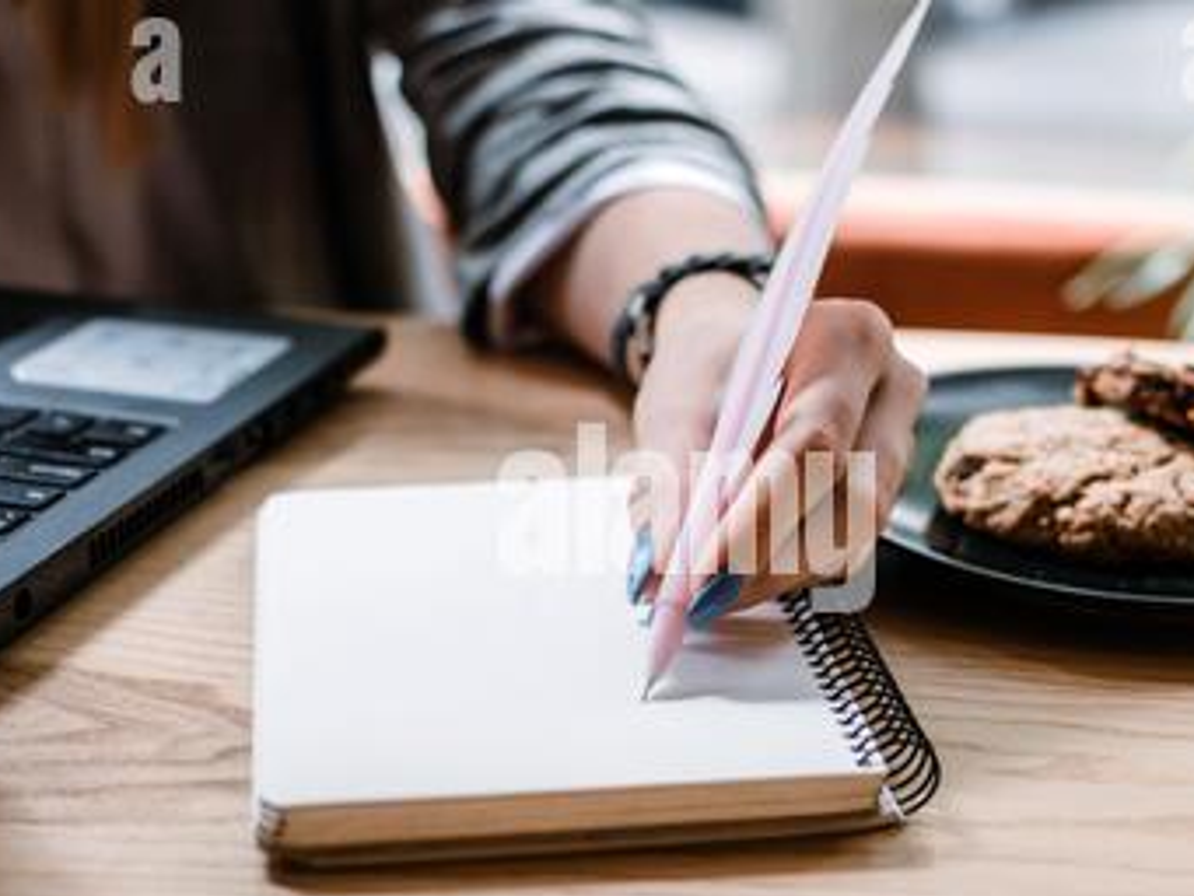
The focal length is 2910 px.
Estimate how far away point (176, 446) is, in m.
0.785
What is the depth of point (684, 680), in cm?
66.3
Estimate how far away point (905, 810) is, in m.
0.644
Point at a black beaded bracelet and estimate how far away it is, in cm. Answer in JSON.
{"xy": [656, 292], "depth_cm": 84.6}
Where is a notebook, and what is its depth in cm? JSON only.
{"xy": [540, 691], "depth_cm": 65.4}
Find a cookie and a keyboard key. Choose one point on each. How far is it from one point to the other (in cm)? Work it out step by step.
Cookie: pixel (1097, 488), depth ≈ 73.0 cm
Keyboard key: pixel (64, 453), depth ≈ 76.2 cm
Offset across the image ≈ 26.6 cm
Depth offset = 76.2 - 73.0 = 3.2 cm
Straight-line distance = sqrt(offset across the image^2 + depth offset^2) = sqrt(26.6^2 + 3.2^2) = 26.8 cm
